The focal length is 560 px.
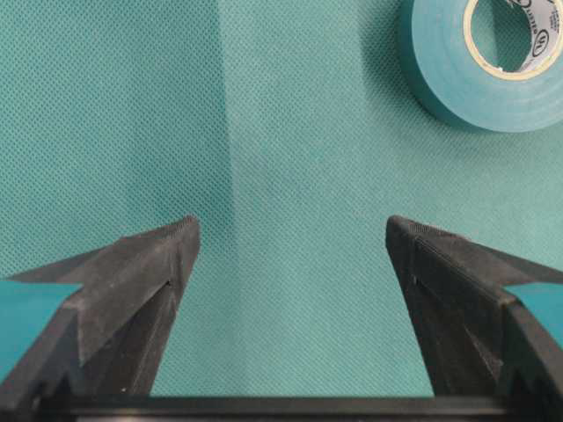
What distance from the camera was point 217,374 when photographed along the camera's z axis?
0.209m

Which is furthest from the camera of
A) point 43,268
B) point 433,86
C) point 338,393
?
point 338,393

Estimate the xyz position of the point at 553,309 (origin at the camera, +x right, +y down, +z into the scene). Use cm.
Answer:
(4.5, 1.6, 8.9)

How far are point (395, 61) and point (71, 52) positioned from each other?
11.8 centimetres

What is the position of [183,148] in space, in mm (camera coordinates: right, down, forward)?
(-32, -21, 203)

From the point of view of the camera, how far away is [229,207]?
0.676 ft

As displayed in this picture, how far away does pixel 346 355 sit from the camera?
215 millimetres

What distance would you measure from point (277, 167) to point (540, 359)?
0.455ft

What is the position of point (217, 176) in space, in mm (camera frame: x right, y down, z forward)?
(-20, -11, 205)

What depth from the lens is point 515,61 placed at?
214 mm

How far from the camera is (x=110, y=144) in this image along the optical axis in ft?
0.656

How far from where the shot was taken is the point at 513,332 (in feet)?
0.284

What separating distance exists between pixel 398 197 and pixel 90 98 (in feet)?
0.391

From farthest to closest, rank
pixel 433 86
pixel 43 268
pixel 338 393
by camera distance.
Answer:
1. pixel 338 393
2. pixel 433 86
3. pixel 43 268

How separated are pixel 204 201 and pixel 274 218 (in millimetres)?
26

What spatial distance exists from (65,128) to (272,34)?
0.267 ft

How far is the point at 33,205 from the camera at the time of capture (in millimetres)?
198

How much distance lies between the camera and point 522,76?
0.642 feet

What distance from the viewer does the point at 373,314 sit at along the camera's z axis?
215mm

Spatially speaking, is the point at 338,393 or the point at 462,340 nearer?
the point at 462,340

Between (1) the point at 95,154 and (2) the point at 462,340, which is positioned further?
(1) the point at 95,154

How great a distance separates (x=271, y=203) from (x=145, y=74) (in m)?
0.065
